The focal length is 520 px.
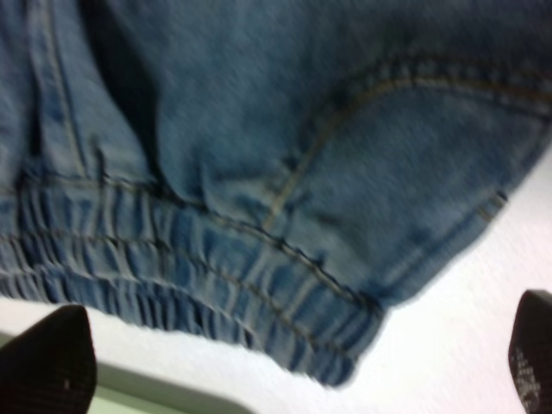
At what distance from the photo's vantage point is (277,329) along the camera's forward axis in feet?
0.675

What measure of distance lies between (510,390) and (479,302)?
3.4 cm

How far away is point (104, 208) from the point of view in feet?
0.731

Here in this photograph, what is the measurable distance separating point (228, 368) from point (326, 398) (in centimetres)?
4.6

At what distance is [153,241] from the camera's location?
218mm

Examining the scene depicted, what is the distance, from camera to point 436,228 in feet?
0.583

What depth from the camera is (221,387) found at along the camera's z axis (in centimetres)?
24.0

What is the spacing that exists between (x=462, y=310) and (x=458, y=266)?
0.054ft

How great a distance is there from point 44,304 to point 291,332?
0.454 ft

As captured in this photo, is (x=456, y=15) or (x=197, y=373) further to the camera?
(x=197, y=373)

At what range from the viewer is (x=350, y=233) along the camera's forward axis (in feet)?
0.614

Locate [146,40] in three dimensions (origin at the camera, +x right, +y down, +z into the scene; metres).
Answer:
(-0.050, -0.064, 0.206)

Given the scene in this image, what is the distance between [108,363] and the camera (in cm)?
26.1

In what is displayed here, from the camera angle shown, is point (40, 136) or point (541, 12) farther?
point (40, 136)

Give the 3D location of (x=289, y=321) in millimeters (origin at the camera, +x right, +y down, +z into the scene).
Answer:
(6, 44, 202)

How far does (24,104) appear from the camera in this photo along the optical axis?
0.752 feet

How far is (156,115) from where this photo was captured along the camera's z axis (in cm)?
21.0

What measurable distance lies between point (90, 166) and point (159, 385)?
0.363ft

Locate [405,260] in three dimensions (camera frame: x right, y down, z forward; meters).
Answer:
(0.046, 0.019, 0.184)

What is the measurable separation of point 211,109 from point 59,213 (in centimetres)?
8.8
